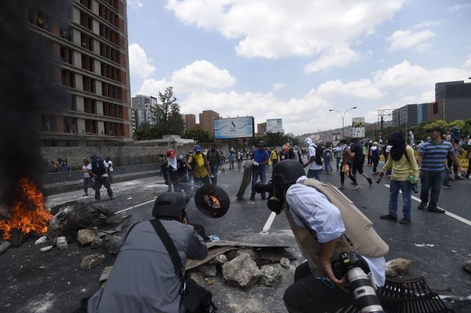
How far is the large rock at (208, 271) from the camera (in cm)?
344.9
